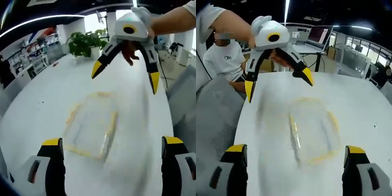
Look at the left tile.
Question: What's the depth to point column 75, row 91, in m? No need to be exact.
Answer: About 0.42m.

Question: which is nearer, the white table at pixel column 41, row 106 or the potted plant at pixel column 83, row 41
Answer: Closer: the white table

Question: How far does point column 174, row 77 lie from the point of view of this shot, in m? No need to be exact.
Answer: Point column 174, row 77 sits about 1.55m away.

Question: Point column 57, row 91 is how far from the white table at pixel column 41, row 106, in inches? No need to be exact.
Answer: Approximately 5in.

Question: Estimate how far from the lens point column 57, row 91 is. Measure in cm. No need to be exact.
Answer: About 46cm.

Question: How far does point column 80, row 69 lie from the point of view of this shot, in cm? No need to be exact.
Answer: Approximately 61cm.

